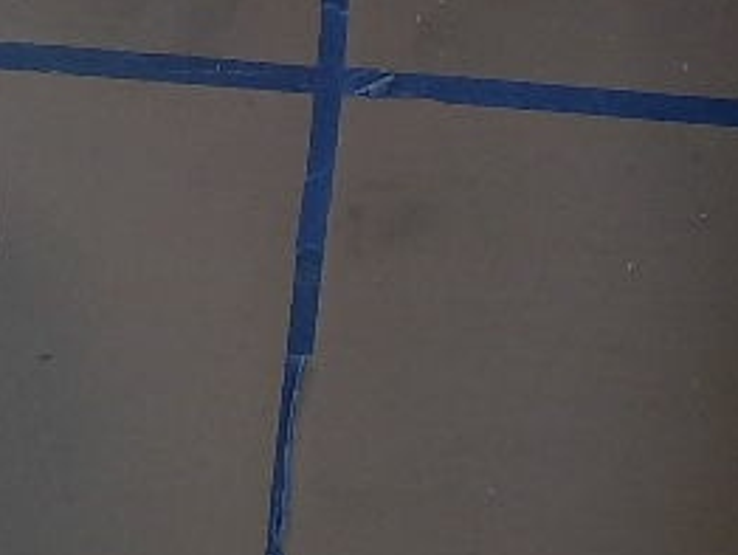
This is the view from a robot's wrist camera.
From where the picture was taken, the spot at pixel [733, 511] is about 53 centimetres away.
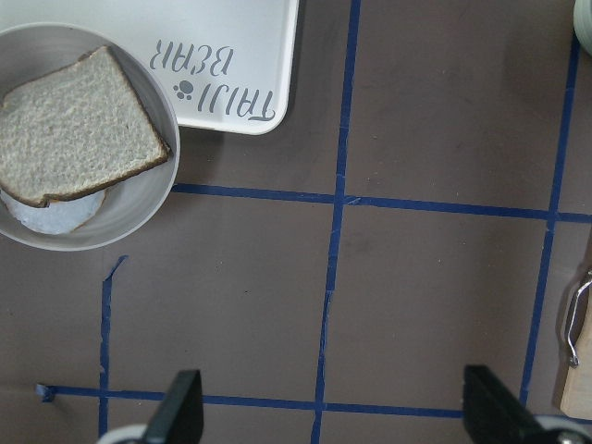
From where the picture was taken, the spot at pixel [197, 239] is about 47 centimetres away.
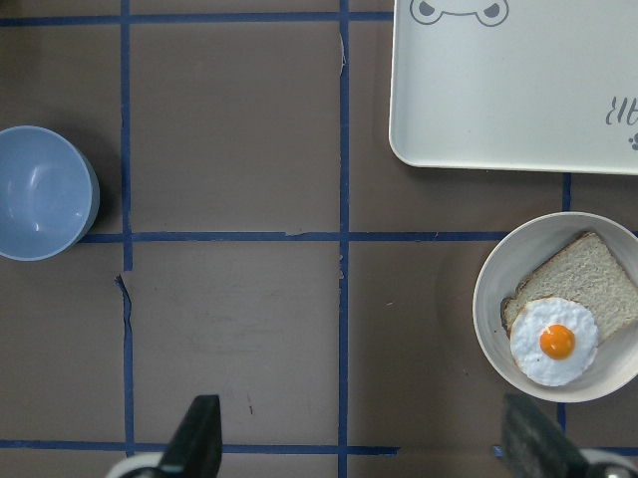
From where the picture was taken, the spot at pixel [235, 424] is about 52 centimetres away.
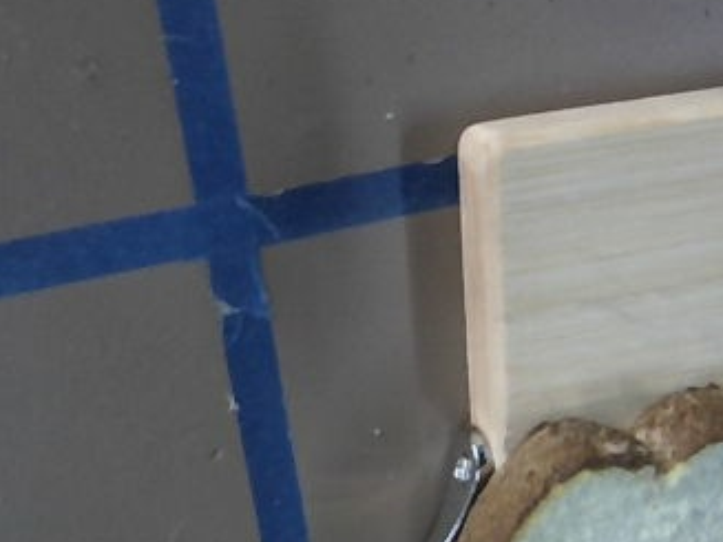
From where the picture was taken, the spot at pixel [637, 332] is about 20 centimetres away.
